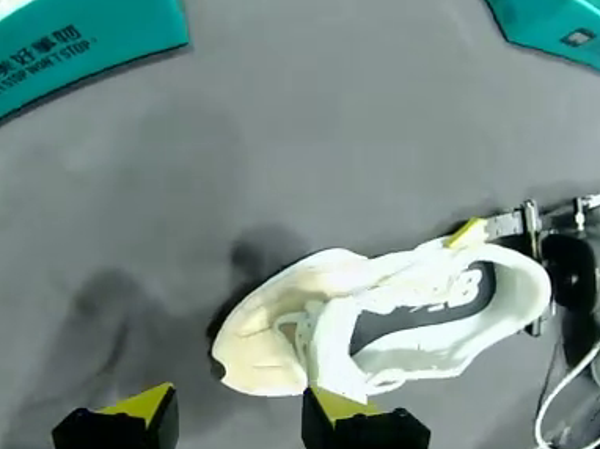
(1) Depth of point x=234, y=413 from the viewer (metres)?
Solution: 0.290 metres
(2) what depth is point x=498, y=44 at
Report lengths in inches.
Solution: 13.1 inches
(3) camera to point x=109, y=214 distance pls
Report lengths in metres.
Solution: 0.277 metres
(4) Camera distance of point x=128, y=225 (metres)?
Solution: 0.279 metres
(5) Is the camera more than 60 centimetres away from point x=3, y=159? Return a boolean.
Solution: false
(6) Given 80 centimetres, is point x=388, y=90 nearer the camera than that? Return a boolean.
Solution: true
